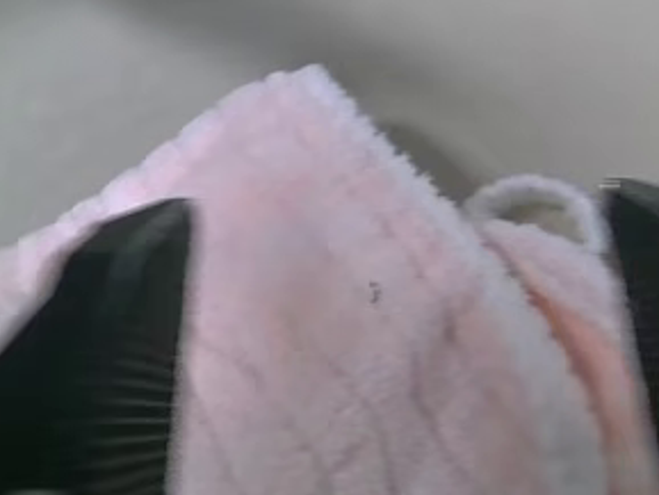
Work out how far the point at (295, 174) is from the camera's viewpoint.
19.7 centimeters
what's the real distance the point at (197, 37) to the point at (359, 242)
12.8 centimeters
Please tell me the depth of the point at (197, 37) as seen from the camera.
27.7 centimeters
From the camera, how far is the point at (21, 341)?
7.4 centimeters
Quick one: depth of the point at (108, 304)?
7.5 centimeters
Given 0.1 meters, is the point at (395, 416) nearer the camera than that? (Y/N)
N
